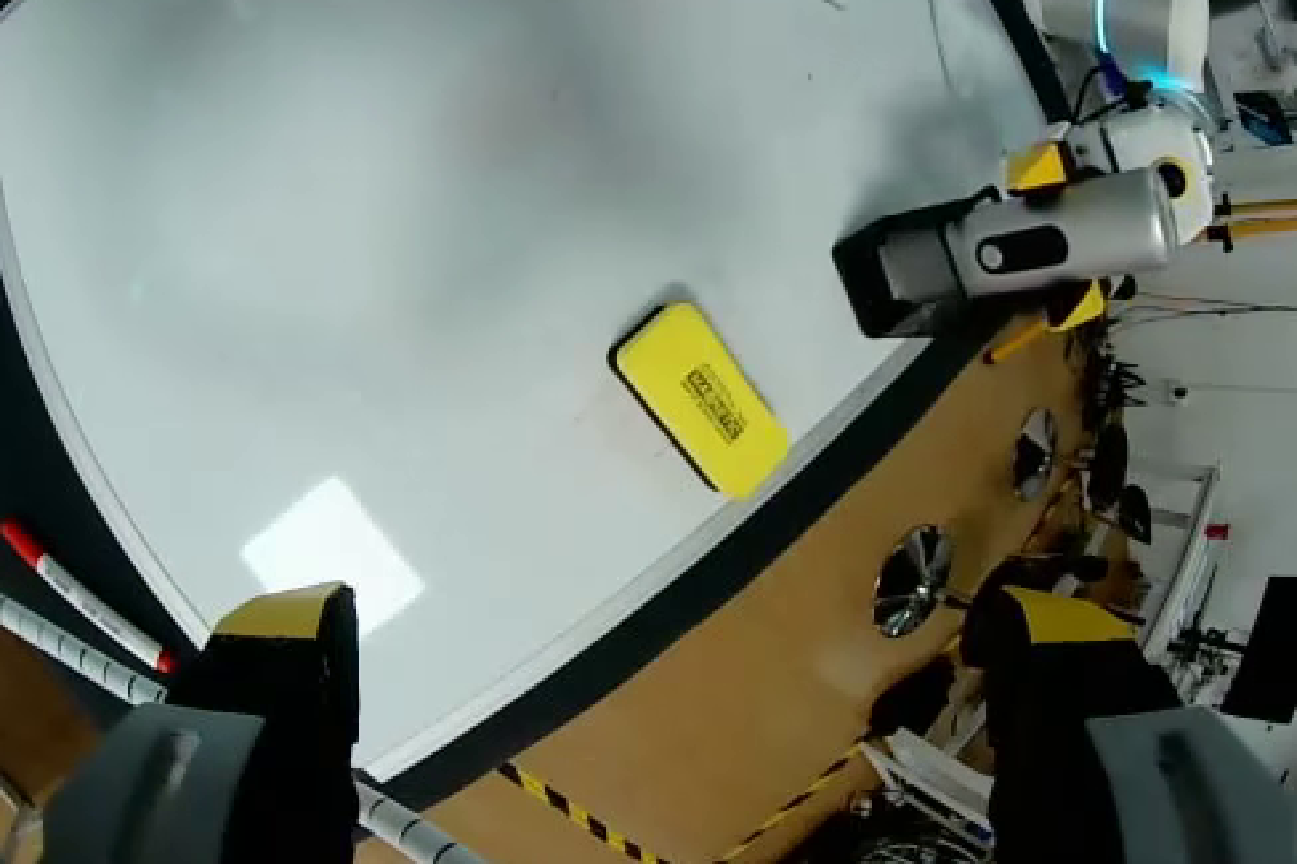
Edge to edge, how wide is the yellow eraser at (x=673, y=362)? (in cm) Just the number. -> 5.3
From this vantage point, how far off is the yellow eraser at (x=673, y=362)? (in cm) Just the number. -> 28.5
